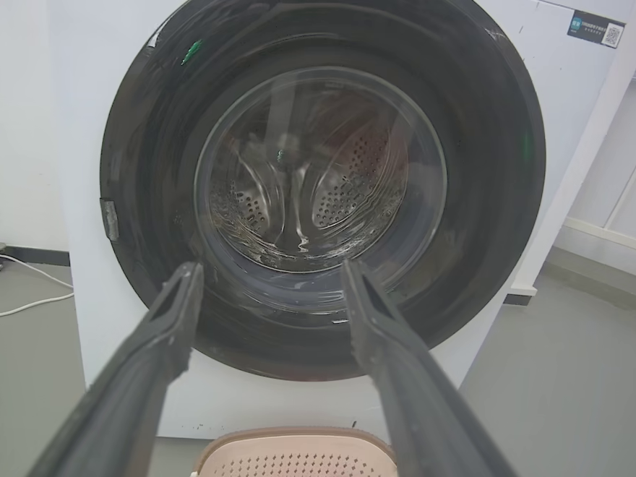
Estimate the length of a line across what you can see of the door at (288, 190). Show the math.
Actual size ≈ 47.9 cm
Edge pixels: (100, 190), (542, 190)
Apparent size = 542 − 100 = 442 px
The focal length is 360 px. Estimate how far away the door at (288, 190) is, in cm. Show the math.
Distance from the camera = focal length × actual size ÷ apparent size = 360 × 47.9 ÷ 442 = 39.0 cm
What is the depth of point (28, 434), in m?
0.613
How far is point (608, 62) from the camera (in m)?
0.374
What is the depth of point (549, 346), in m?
1.055
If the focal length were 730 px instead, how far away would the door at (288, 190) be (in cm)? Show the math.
Distance from the camera = focal length × actual size ÷ apparent size = 730 × 47.9 ÷ 442 = 79.1 cm
